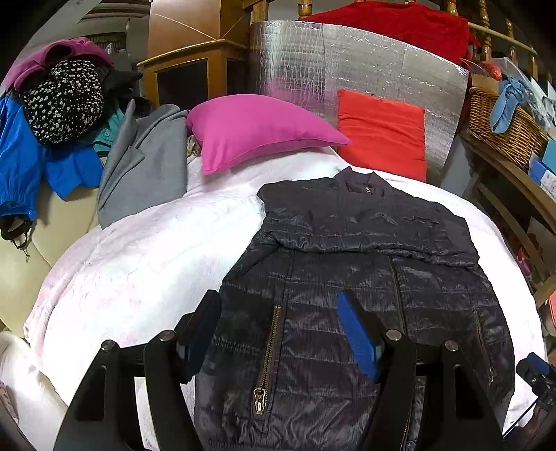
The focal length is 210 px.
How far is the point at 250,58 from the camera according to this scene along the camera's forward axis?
2.306ft

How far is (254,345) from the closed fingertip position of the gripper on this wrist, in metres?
0.128

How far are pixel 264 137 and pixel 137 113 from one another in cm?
52.9

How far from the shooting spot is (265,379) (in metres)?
0.188

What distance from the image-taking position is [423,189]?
0.576 m

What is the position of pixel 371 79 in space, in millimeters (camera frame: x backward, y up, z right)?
(-666, 688, 408)

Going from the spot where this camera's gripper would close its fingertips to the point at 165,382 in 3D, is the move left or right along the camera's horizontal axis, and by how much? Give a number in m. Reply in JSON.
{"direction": "left", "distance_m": 0.035}

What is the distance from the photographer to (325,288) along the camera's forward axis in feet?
0.933

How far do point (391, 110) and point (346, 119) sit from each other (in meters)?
0.213

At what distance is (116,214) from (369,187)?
2.135ft

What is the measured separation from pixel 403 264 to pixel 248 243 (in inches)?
10.60

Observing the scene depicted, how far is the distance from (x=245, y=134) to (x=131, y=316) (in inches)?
16.19

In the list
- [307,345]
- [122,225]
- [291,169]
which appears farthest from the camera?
[291,169]

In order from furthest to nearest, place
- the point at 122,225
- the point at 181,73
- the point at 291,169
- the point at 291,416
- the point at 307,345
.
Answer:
the point at 181,73 → the point at 291,169 → the point at 122,225 → the point at 307,345 → the point at 291,416

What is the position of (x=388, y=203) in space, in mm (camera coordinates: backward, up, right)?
(-408, 73, 237)

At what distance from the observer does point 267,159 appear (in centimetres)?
53.9

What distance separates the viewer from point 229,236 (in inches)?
14.81

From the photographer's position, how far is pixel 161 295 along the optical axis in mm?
276

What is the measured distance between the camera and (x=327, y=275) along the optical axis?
0.984 feet

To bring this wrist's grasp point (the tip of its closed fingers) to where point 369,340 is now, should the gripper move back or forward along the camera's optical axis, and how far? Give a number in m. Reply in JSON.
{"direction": "back", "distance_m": 0.061}

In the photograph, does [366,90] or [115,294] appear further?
[366,90]

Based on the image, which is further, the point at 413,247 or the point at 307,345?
the point at 413,247

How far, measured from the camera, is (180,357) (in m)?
0.063

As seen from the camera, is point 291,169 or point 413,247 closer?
point 413,247

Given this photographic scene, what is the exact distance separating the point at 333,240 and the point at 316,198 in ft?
0.374

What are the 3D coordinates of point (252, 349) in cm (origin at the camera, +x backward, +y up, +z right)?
(-21.6, -12.5, -2.8)

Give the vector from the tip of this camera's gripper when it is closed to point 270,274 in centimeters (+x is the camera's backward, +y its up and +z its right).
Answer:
(-16.6, -1.7, -1.0)
